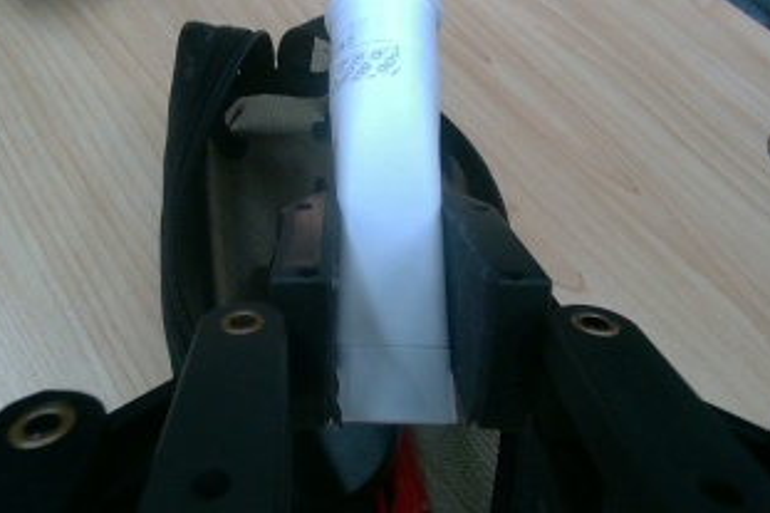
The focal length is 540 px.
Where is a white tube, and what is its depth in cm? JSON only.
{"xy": [382, 11], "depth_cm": 12.6}
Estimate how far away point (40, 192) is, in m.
0.21
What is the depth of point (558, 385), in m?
0.07
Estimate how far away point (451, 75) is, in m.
0.27
